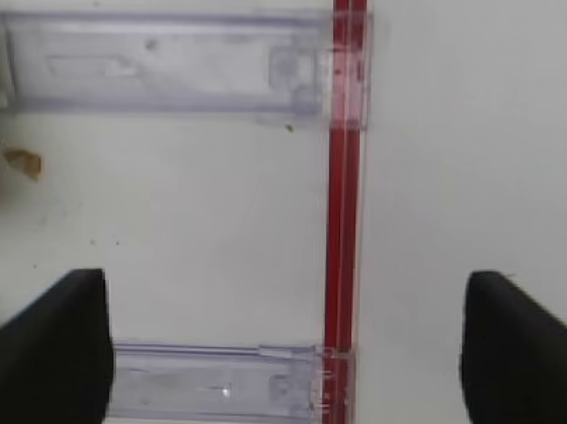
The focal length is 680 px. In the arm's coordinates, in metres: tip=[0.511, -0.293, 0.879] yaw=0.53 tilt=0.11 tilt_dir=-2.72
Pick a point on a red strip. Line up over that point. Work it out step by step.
Red strip: at (350, 143)
Spot straight below the gripper: (323, 112)
Offset right in the image ≈ 0.010 m
Offset up in the image ≈ -0.011 m
Image right, in the arm's axes = (cos(yaw), sin(yaw)) = (cos(0.53), sin(0.53)) = (0.863, 0.506)
Image up, in the arm's axes = (-sin(yaw), cos(yaw)) = (-0.506, 0.863)
Move = offset right · image right + offset up · image up = 0.010 · (0.863, 0.506) + (-0.011) · (-0.506, 0.863) = (0.014, -0.004) m
Target = tip + move = (0.511, -0.293) + (0.014, -0.004) = (0.525, -0.297) m
Length of the move = √(0.014² + (-0.004)²) = 0.015 m
Lined up already (within 0.02 m)? 0.015 < 0.02, so yes
